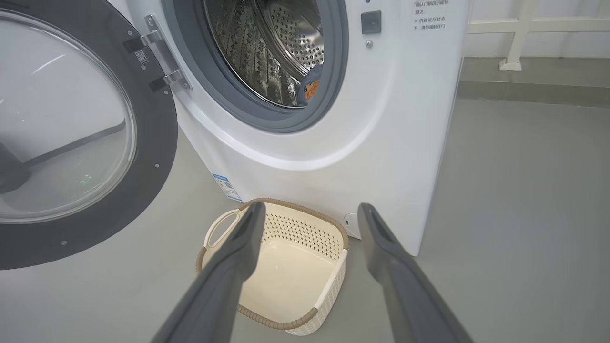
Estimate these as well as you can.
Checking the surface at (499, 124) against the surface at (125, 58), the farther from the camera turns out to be the surface at (499, 124).
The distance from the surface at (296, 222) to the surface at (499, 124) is 70.2 centimetres.
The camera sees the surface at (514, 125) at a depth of 69.6 centimetres.
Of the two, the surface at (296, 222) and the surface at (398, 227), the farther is the surface at (296, 222).
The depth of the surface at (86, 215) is 38.5 centimetres.
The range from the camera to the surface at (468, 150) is 66.4 centimetres.
